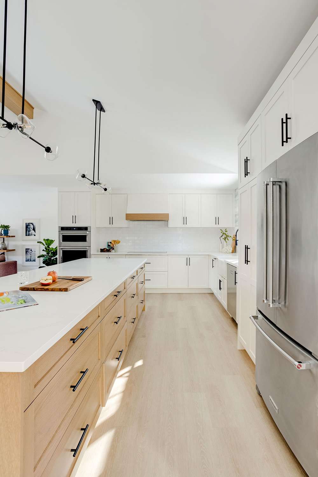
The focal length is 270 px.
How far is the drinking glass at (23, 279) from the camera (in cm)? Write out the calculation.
Endpoints: (22, 271), (22, 285)
Real size: about 10.8 cm
Size in the image = 285 - 271 = 14 px
Distance = focal length * real size / size in the image = 270 * 10.8 / 14 = 208.3 cm
